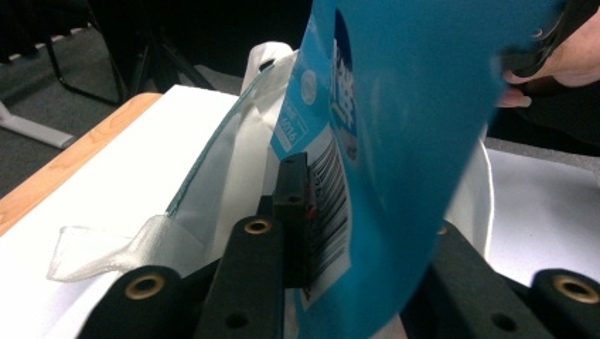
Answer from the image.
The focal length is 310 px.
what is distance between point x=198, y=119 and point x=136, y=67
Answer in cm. Just about 110.8 cm.
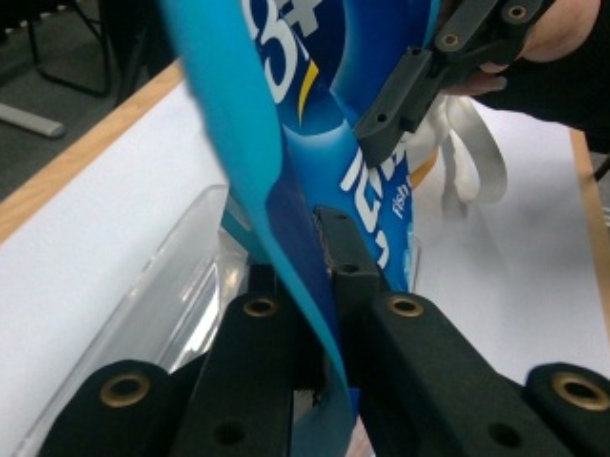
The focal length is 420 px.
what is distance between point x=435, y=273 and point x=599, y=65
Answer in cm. Just about 19.1 cm.
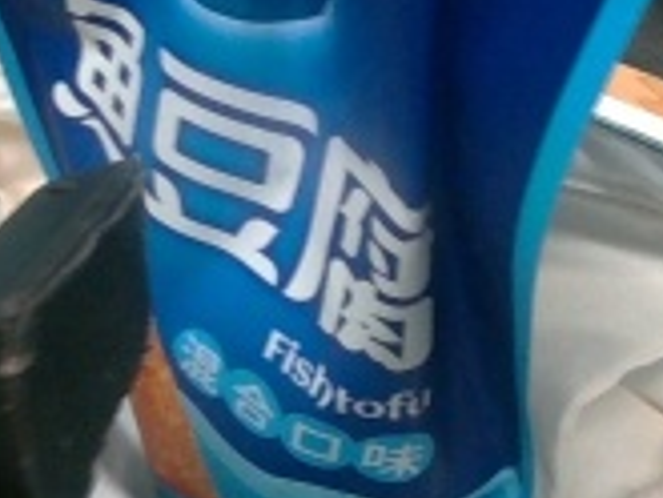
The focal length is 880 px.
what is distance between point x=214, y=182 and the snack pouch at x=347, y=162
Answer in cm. Just about 3.3 cm.
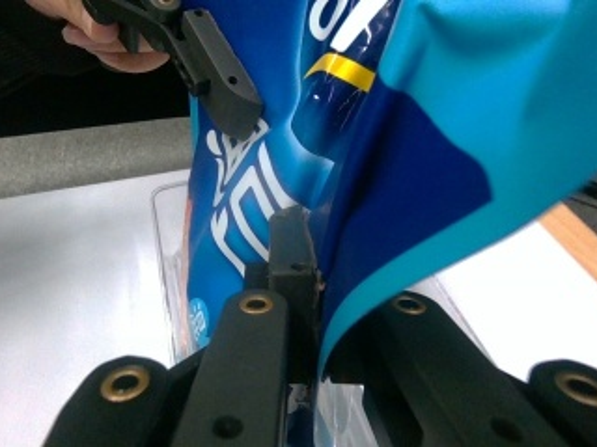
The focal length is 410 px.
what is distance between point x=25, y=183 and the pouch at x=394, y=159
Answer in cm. Just about 146.9 cm.
